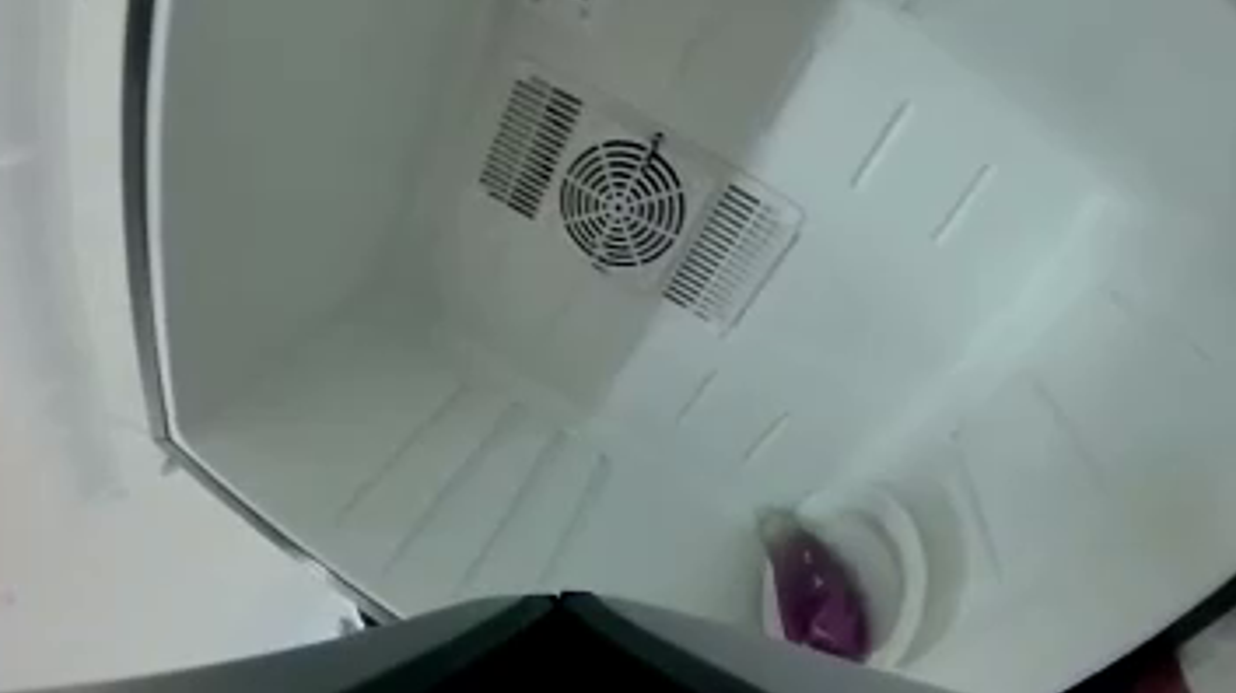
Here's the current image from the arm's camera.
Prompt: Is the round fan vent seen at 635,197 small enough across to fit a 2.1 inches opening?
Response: No.

